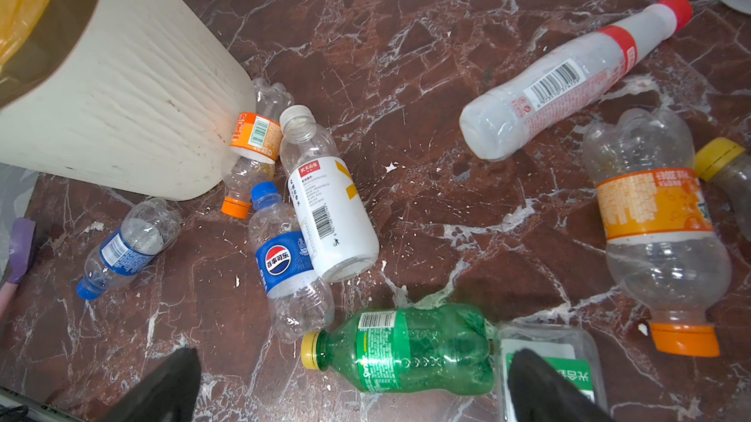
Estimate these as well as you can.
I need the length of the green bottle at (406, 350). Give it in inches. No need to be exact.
6 inches
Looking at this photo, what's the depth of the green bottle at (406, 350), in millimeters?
244 millimeters
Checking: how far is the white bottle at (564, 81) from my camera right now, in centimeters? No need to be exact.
26 centimeters
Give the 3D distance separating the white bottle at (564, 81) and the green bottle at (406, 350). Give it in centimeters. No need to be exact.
24 centimeters
